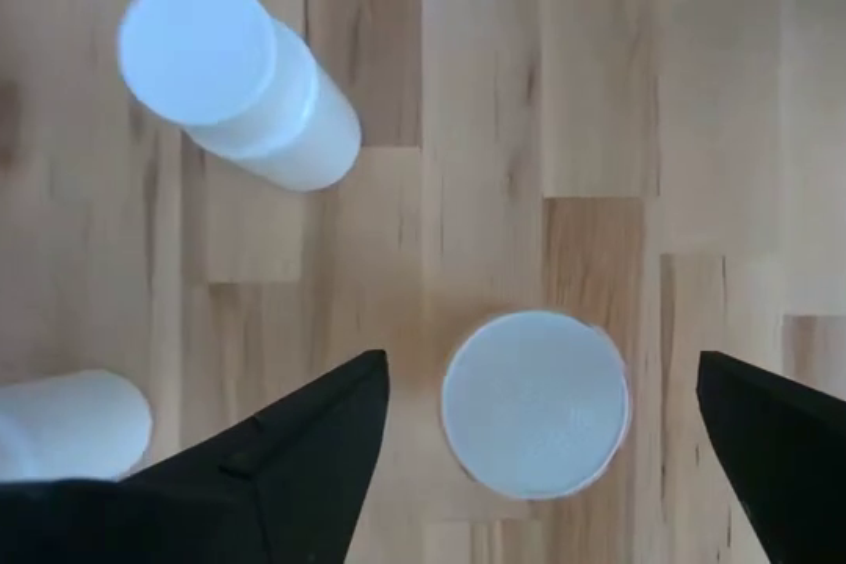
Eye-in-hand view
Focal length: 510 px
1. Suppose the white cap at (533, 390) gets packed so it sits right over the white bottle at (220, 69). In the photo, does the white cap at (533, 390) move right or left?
left
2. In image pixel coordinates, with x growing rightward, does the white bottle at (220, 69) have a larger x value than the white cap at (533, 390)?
no
